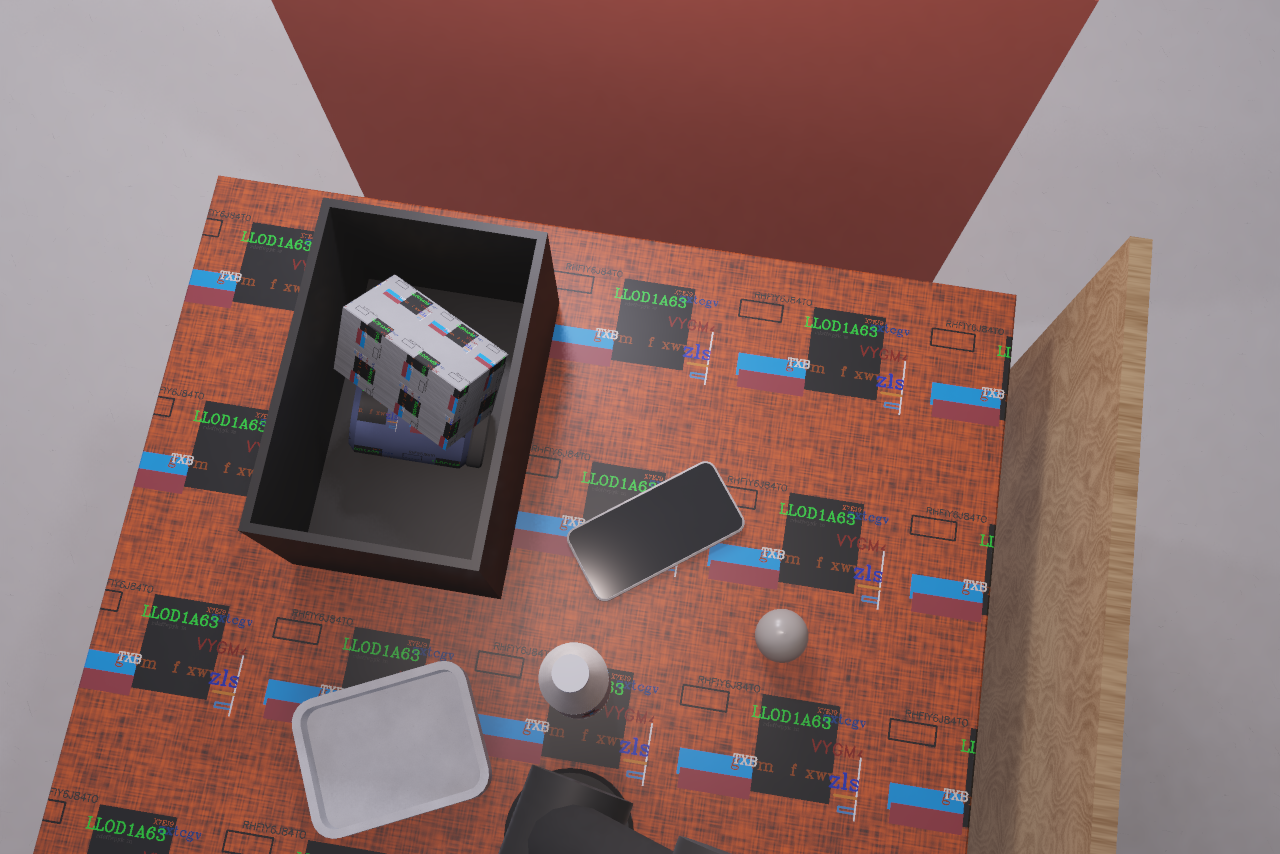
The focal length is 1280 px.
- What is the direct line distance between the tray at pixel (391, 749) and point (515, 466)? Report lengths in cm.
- 28.0 cm
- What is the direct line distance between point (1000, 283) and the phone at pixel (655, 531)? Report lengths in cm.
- 114.0 cm
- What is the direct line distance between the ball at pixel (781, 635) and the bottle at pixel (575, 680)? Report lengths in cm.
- 21.5 cm
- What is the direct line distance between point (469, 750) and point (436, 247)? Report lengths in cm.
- 45.8 cm
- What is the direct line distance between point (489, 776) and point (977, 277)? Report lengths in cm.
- 133.5 cm
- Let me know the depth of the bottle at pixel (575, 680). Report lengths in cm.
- 101.7 cm
